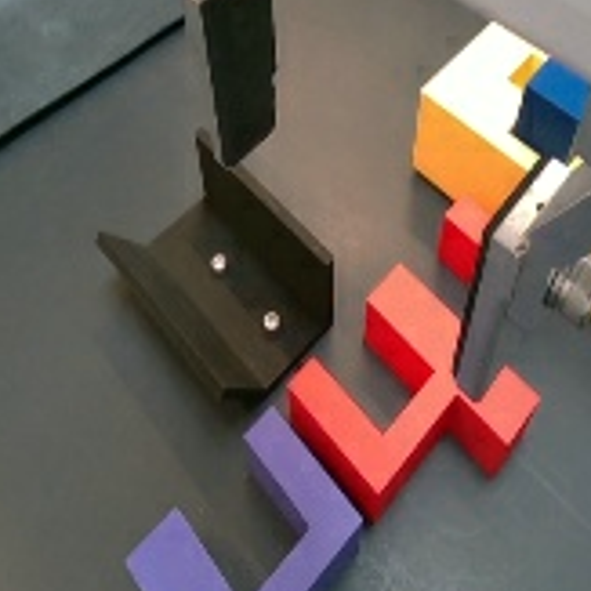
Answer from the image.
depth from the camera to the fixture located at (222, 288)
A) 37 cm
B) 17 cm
A
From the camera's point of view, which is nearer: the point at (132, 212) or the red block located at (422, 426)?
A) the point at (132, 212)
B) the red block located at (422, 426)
B
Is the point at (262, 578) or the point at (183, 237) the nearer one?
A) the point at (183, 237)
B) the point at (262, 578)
B
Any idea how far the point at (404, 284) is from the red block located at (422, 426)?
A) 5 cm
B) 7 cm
B
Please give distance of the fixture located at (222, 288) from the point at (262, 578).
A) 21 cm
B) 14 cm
B
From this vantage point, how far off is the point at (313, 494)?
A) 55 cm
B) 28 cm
B
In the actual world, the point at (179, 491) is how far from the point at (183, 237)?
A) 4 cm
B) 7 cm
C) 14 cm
C
